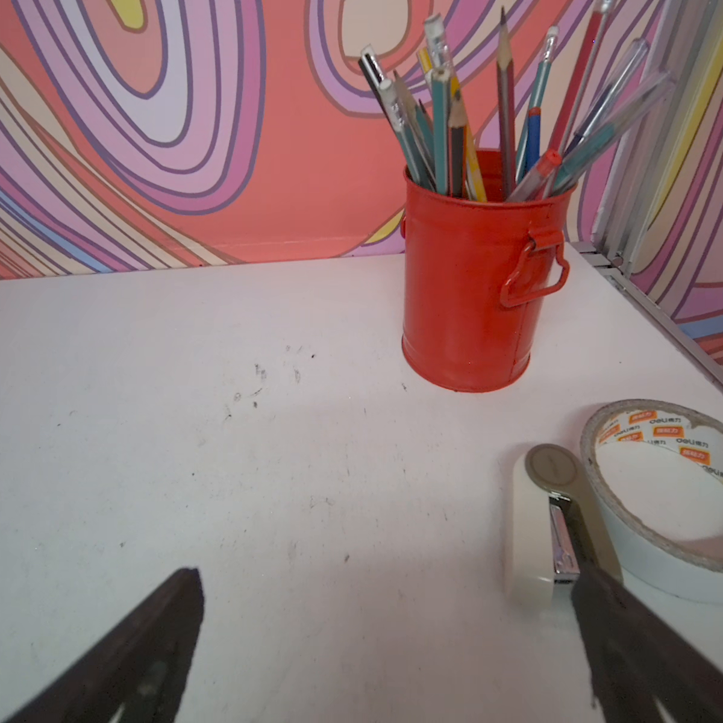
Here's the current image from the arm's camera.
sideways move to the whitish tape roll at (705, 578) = right: 13.0 cm
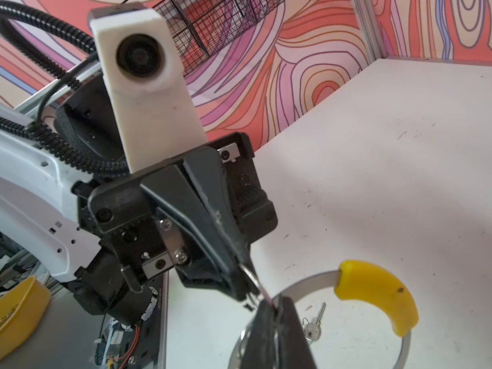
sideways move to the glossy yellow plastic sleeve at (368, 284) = right: 4.6 cm
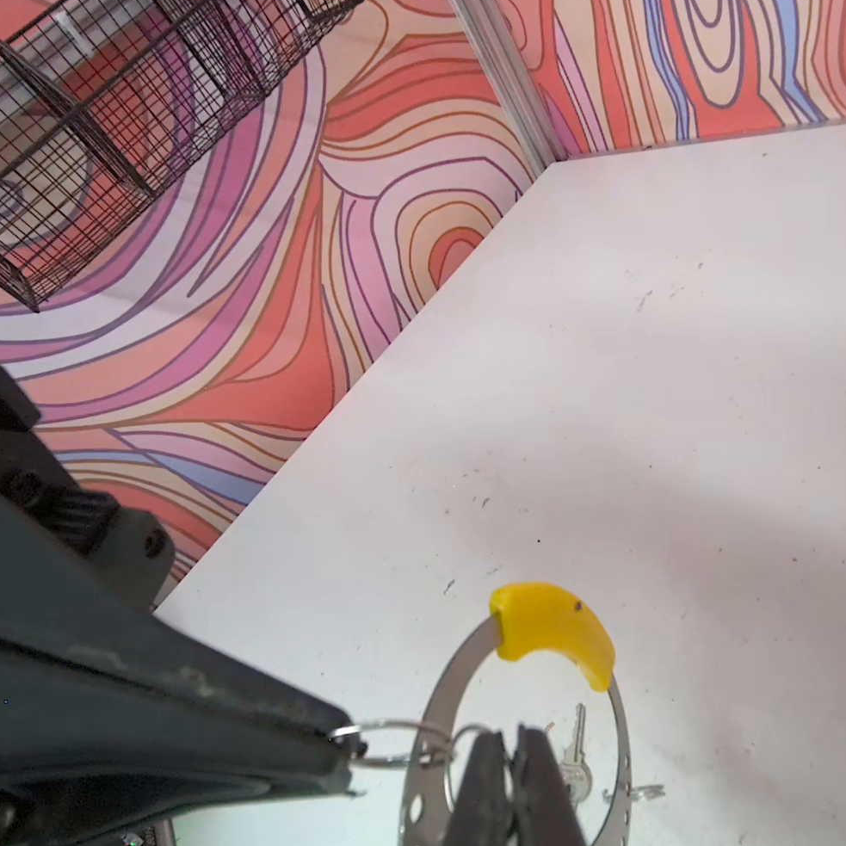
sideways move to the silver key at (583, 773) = right: 4.1 cm
